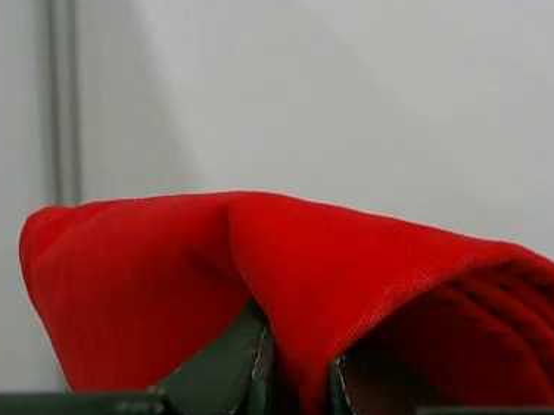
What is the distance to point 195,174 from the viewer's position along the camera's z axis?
0.632 meters

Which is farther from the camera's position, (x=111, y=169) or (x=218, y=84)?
(x=111, y=169)

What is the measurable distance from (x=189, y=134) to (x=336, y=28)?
7.47 inches

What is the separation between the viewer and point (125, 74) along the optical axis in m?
0.612

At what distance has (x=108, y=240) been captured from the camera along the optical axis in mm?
172

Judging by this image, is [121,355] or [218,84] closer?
[121,355]

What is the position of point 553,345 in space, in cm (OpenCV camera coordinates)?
(6.1, 3.0, 12.4)

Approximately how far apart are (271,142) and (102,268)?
0.446 m

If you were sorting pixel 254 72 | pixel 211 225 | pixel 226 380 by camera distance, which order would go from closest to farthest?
1. pixel 226 380
2. pixel 211 225
3. pixel 254 72

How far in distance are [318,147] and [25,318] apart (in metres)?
0.373

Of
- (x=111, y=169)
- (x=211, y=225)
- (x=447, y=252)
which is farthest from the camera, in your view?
(x=111, y=169)

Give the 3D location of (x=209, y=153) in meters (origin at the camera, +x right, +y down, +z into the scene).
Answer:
(-0.071, -0.057, 0.621)

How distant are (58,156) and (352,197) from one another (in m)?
0.323

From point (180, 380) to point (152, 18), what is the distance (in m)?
0.560

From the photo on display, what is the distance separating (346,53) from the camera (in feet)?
1.812

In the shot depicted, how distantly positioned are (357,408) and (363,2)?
515mm

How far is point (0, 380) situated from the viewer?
60.8 cm

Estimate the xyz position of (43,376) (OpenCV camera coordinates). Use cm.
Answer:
(-28.0, 20.3, 69.1)

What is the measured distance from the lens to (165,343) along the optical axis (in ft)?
0.524

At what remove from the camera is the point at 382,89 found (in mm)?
556

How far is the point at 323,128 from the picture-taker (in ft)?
1.930

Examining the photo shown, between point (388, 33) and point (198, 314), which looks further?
point (388, 33)

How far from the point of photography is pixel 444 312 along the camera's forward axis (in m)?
0.131
